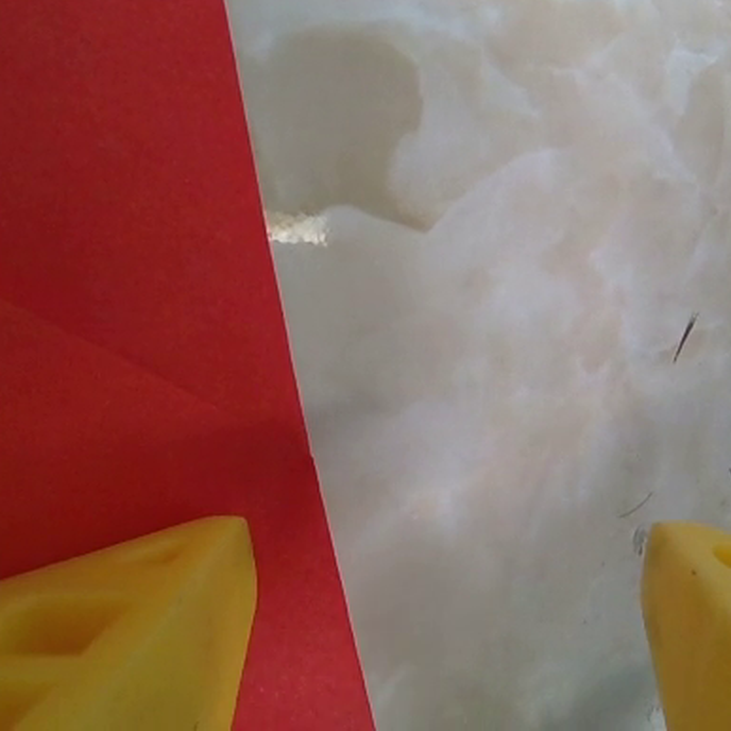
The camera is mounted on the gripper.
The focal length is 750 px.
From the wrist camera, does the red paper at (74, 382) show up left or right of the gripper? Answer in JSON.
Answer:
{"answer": "left"}
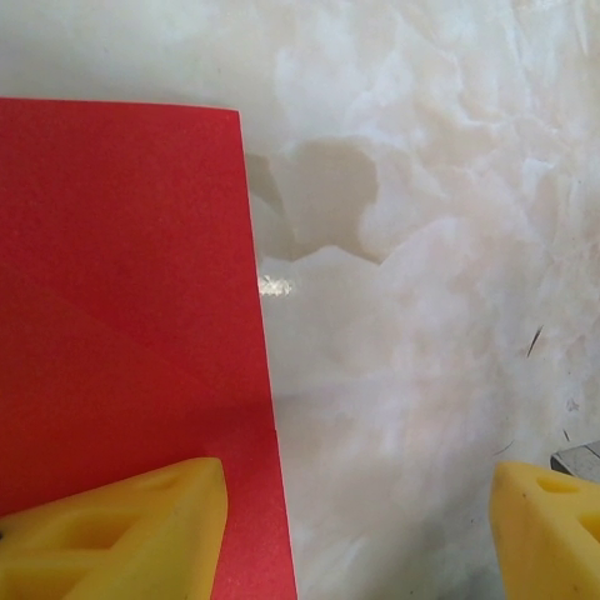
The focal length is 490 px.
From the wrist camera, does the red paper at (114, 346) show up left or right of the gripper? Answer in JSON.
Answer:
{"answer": "left"}
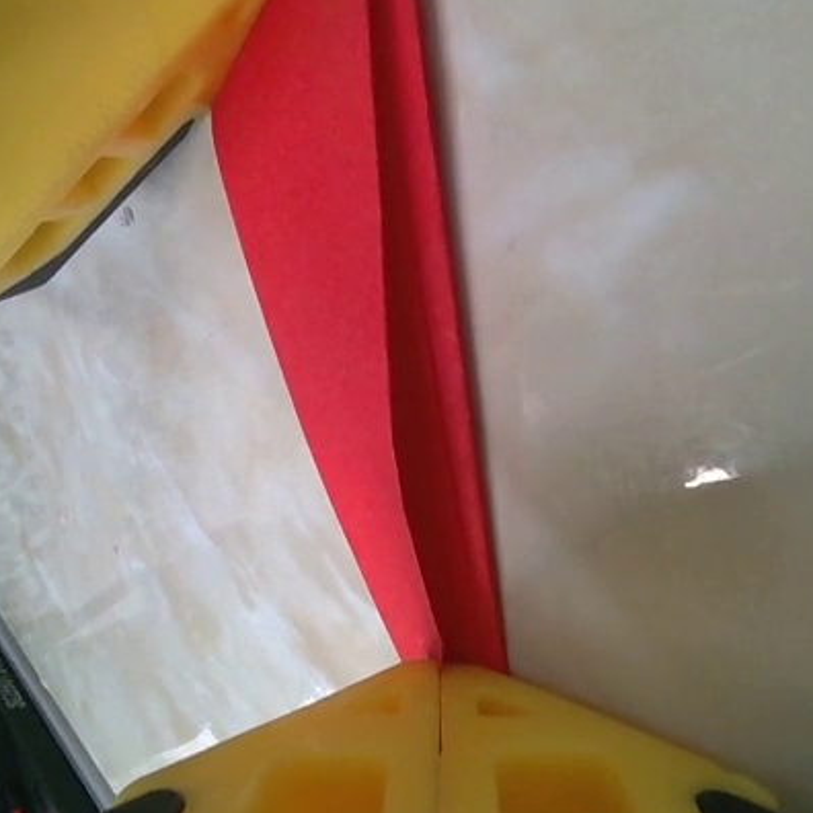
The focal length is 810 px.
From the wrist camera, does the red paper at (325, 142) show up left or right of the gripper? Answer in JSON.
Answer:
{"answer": "left"}
